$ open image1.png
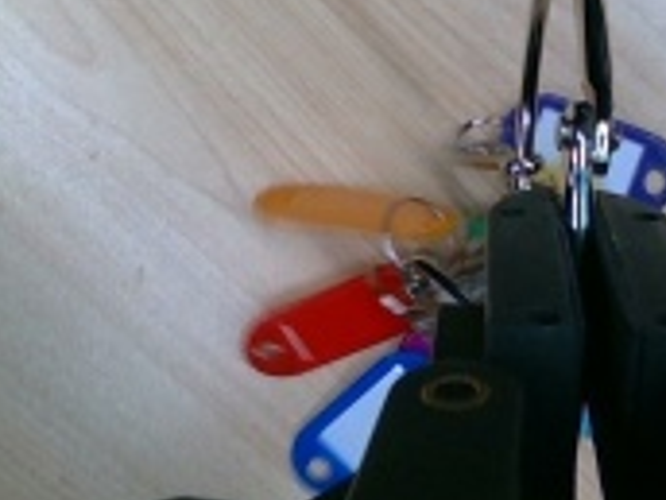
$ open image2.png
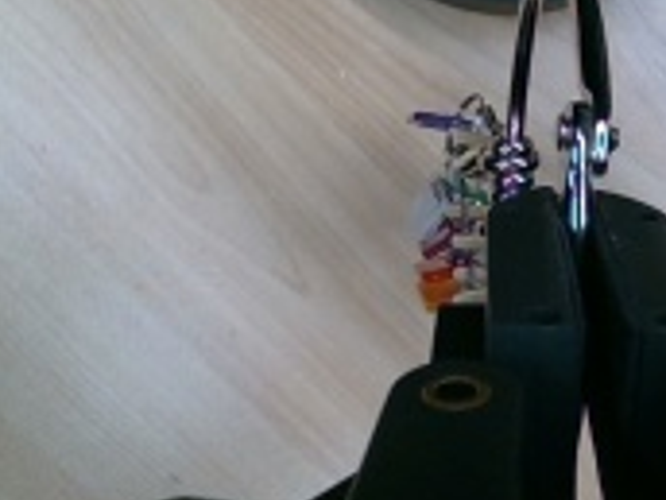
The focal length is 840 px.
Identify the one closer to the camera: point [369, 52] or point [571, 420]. point [571, 420]
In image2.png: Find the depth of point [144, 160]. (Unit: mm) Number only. 305
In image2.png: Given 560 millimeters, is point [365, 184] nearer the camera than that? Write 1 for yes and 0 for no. 1
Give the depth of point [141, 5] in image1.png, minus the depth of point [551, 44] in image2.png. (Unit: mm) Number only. -88
